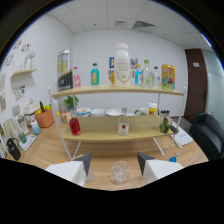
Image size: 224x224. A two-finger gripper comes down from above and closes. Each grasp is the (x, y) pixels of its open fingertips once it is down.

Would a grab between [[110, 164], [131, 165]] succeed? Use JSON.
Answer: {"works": false, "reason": "slips"}

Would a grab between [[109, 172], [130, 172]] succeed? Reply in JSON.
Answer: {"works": true}

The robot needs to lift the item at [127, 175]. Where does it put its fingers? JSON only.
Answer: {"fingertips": [[108, 172], [131, 173]]}

